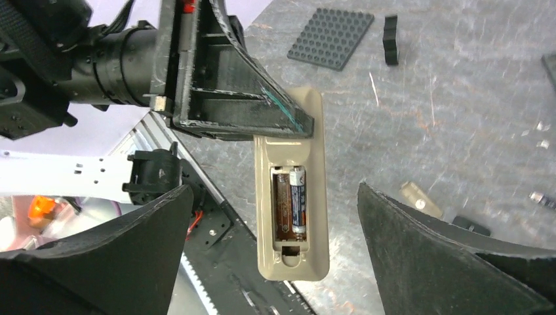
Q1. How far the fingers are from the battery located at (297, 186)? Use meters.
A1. About 0.038 m

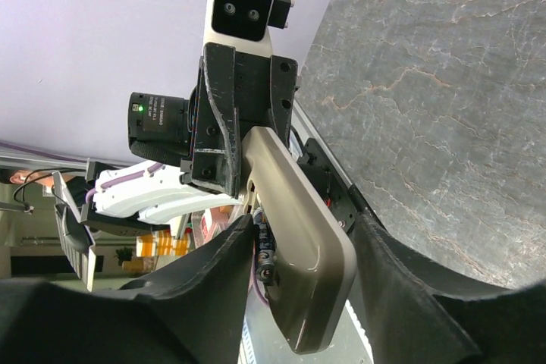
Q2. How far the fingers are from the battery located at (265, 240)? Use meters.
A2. About 0.023 m

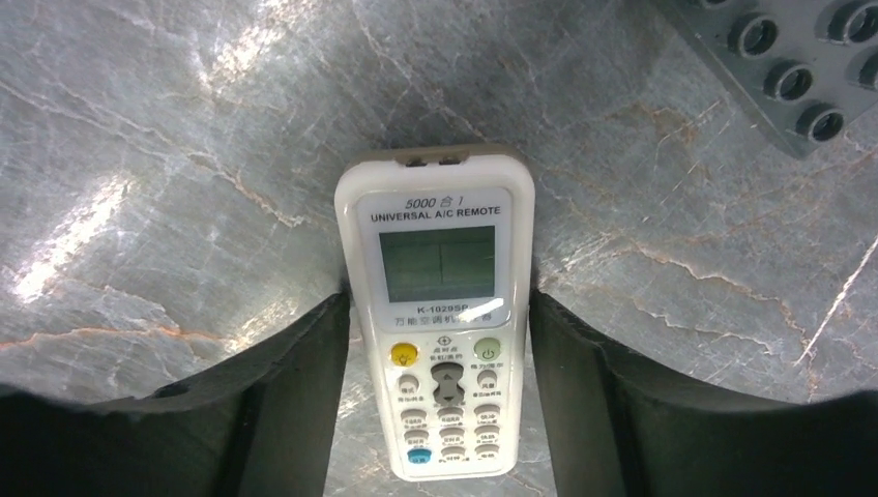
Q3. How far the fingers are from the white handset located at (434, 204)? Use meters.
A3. About 0.051 m

